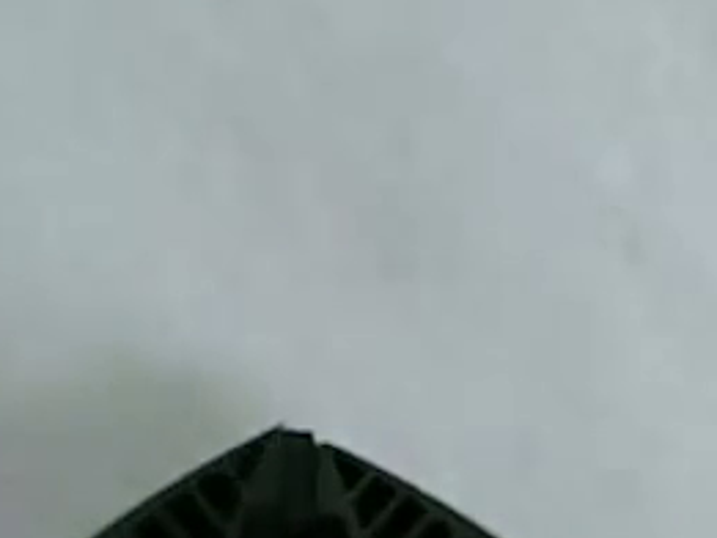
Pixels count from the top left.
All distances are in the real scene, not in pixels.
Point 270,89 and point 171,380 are 4cm apart.
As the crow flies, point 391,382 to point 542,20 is 5cm.
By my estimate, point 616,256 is 15cm from the camera.
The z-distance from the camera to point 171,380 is 15cm.
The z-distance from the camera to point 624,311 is 14cm.
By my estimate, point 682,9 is 15cm from the camera.
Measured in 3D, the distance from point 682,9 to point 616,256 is 3cm.
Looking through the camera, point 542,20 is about 15cm away.
